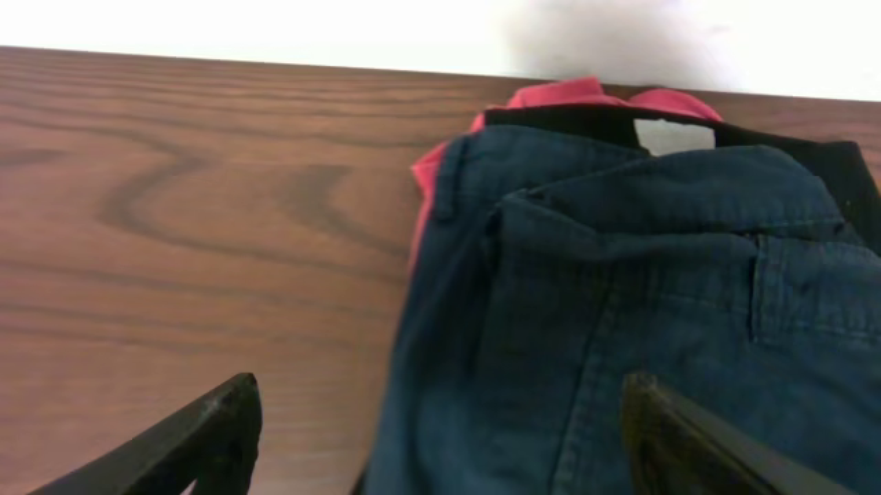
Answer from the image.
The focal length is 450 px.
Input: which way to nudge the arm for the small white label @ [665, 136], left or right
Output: Right
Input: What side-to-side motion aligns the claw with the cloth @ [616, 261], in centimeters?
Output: Right by 6.8 cm
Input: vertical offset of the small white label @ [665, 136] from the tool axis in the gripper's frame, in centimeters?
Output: Up by 2.7 cm
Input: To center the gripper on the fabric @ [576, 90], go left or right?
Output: Right
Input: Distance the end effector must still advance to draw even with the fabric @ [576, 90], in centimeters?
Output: 17.6 cm
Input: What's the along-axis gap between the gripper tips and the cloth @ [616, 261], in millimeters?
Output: 81 mm
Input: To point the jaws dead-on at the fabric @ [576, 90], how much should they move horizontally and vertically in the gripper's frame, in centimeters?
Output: Right by 7.2 cm / up by 4.8 cm
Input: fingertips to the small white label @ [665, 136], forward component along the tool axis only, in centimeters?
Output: 16.2 cm
